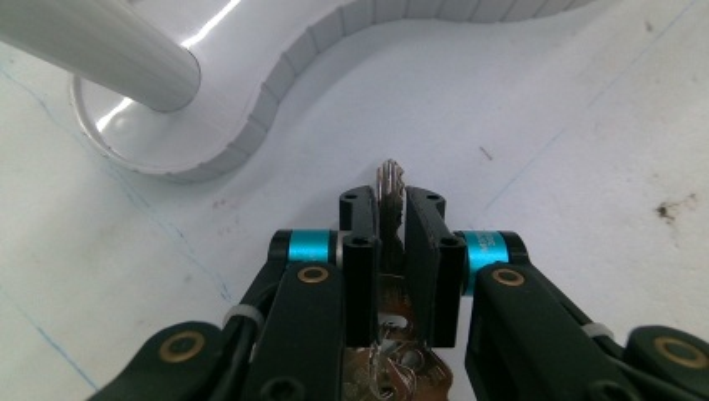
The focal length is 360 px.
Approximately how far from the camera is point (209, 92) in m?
0.107

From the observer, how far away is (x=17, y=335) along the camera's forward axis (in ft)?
0.398

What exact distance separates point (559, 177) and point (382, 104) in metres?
0.061

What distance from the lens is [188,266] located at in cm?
11.9

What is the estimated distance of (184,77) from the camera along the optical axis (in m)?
0.100

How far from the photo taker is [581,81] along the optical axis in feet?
0.375

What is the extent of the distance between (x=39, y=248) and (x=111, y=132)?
5.2 cm

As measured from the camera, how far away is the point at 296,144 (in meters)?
0.118

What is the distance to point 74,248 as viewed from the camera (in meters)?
0.121

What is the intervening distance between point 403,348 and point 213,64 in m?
0.096

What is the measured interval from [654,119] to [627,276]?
0.050 meters

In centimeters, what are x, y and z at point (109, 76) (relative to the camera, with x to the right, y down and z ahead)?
(-5.8, -2.9, 8.5)

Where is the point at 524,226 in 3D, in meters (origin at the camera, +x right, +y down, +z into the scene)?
(0.054, 0.008, 0.114)

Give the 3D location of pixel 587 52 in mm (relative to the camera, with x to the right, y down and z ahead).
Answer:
(74, -47, 115)

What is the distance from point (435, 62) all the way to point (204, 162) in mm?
78

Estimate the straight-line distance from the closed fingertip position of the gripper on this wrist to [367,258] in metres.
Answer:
0.040

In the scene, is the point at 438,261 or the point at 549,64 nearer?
the point at 438,261

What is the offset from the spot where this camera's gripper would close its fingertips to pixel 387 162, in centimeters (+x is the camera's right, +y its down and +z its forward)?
(0.1, -1.9, 0.3)

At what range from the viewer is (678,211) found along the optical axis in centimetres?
11.2

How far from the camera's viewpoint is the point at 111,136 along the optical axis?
108 millimetres

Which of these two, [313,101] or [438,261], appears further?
[313,101]

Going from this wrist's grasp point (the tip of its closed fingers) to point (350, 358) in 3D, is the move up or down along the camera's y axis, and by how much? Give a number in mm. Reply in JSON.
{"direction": "down", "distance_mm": 32}

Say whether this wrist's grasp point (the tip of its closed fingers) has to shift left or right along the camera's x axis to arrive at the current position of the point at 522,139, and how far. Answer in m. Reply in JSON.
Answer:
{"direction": "right", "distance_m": 0.044}

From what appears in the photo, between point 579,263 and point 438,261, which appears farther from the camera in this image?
point 579,263

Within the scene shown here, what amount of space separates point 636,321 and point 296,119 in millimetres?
125
